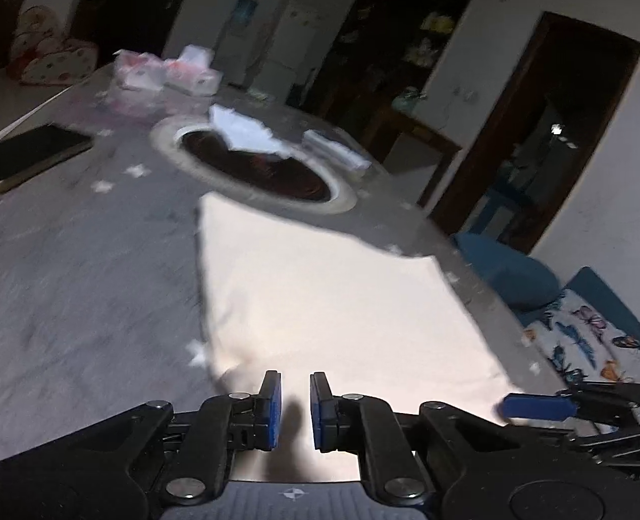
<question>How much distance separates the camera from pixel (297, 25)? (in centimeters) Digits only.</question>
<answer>388.4</answer>
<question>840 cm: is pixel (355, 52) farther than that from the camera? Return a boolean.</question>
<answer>False</answer>
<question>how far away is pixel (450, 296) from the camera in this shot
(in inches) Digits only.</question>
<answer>16.0</answer>
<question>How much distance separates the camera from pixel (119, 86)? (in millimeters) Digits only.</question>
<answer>601</answer>
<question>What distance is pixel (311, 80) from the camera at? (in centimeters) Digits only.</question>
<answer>449.7</answer>
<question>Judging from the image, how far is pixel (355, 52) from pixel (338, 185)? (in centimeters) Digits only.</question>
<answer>432.0</answer>
